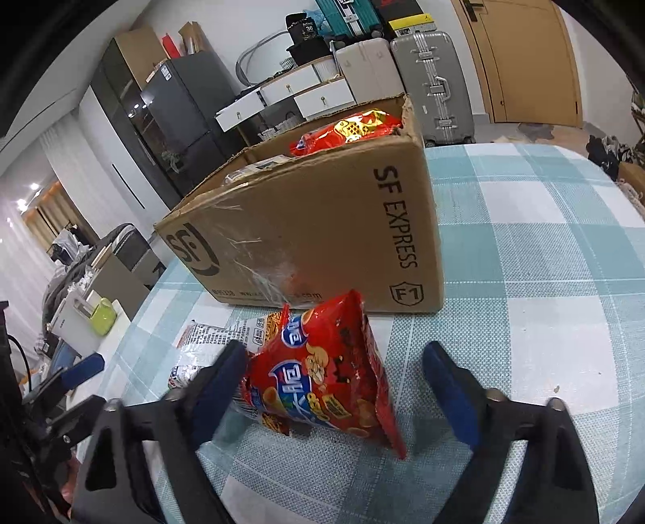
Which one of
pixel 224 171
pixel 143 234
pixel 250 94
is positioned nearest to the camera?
pixel 224 171

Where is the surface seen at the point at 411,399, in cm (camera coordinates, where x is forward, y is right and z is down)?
(12.7, 4.5, 7.1)

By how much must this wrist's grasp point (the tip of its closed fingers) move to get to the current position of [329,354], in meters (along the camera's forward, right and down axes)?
(-0.033, -0.003, -0.006)

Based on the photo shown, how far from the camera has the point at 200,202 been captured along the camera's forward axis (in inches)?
5.33

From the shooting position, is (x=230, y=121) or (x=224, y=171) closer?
(x=224, y=171)

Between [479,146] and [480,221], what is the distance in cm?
19.9

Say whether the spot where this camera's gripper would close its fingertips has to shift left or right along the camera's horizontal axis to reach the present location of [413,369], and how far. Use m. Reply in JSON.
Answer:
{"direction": "right", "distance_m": 0.048}

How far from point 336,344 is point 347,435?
77mm

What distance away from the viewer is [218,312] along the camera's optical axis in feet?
0.932

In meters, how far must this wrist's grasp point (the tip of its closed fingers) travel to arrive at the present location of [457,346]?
0.077

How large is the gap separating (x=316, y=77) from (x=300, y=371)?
183.1 centimetres

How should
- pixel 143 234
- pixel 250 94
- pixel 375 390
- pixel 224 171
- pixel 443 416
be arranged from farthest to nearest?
pixel 143 234, pixel 250 94, pixel 224 171, pixel 443 416, pixel 375 390

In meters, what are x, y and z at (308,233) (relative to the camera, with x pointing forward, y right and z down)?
(0.127, -0.013, -0.024)

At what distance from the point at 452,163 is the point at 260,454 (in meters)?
0.379

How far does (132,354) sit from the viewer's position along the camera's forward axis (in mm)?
324

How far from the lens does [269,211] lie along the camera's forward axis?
0.122 m

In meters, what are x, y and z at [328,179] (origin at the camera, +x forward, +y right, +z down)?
(0.098, -0.002, -0.042)

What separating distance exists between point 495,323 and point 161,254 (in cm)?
300.9

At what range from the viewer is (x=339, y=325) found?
91 millimetres

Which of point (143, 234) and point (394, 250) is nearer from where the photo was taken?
point (394, 250)

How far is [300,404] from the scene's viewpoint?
0.344ft

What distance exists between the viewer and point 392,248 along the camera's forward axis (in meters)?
0.119

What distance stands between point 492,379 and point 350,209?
0.123 m

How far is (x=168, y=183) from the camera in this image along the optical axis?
7.783 feet

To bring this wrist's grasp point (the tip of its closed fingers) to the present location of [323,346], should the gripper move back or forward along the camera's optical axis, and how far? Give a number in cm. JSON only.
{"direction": "back", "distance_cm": 3.2}

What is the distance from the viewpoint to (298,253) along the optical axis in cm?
14.2

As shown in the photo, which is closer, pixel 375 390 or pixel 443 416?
pixel 375 390
